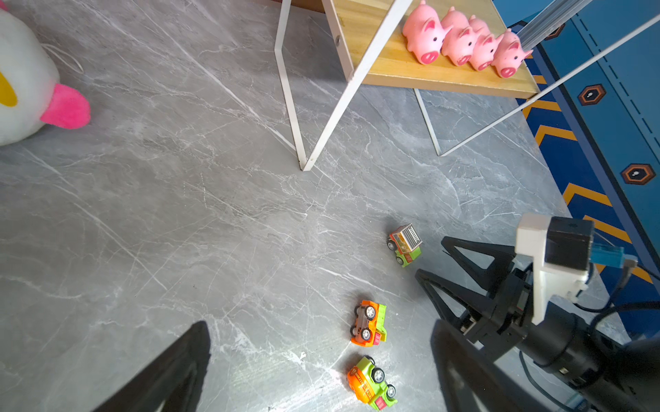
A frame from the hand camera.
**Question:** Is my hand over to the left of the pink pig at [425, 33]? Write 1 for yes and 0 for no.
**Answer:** 1

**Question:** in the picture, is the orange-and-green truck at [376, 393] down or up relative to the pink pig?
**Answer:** down

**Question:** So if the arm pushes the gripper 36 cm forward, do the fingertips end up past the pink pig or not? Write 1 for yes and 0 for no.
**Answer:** 1

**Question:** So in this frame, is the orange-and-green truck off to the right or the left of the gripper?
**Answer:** right

